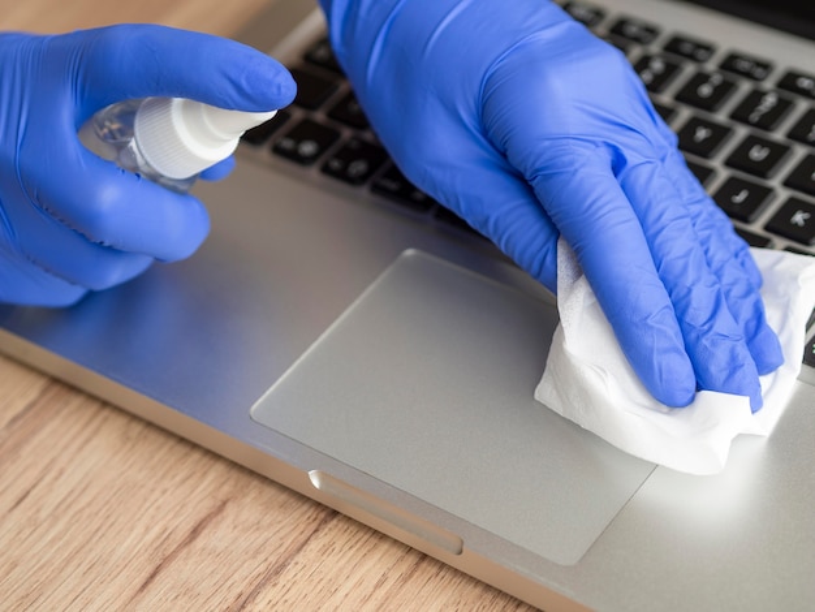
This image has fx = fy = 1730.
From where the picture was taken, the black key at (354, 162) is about 54.9 cm away.
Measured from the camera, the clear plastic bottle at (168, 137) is 46.2 cm away.
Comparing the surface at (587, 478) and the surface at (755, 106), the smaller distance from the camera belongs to the surface at (587, 478).
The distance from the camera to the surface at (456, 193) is 50.1 cm.
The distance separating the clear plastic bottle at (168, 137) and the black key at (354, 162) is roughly 9.9 cm.
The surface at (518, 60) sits 49.2 cm from the camera.
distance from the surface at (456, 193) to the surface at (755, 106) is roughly 10.8 cm
